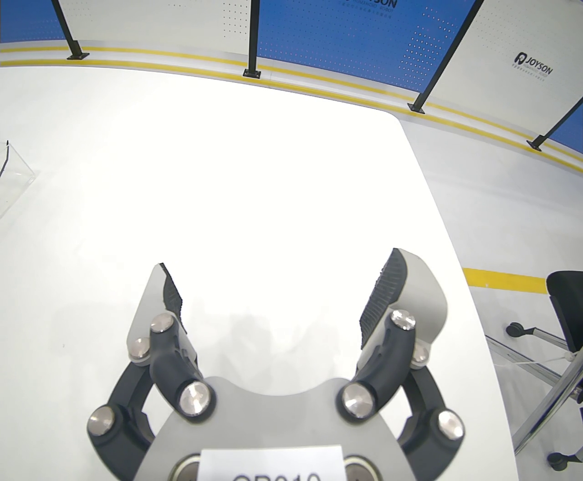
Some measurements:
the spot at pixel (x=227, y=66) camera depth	165 cm.
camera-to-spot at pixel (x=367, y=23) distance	145 cm.
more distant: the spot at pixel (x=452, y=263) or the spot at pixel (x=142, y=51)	The spot at pixel (x=142, y=51).
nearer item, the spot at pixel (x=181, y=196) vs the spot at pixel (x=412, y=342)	The spot at pixel (x=412, y=342).
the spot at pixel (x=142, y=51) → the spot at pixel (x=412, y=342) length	235 cm.
